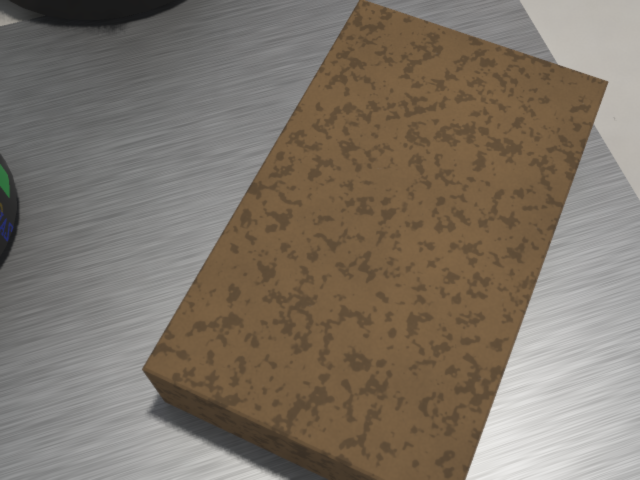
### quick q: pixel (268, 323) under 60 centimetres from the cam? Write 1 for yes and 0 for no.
1

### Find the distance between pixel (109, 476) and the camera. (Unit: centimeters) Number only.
23.8

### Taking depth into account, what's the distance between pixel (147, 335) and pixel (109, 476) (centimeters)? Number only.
4.8

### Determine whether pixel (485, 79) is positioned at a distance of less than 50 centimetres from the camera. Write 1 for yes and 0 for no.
1

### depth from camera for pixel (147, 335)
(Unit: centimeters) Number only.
26.0

